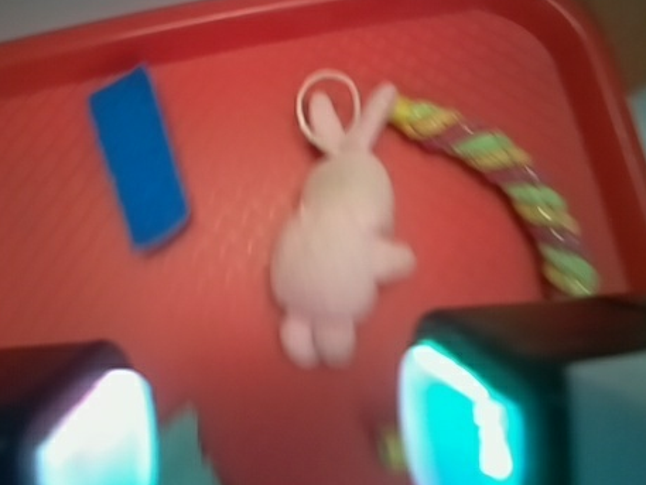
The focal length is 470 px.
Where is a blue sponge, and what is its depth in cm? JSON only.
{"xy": [126, 113], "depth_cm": 19.0}
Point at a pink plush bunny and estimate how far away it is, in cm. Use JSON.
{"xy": [337, 250], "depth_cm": 15.6}
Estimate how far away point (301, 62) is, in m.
0.20
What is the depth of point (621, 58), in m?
0.19
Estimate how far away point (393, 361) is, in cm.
18.1
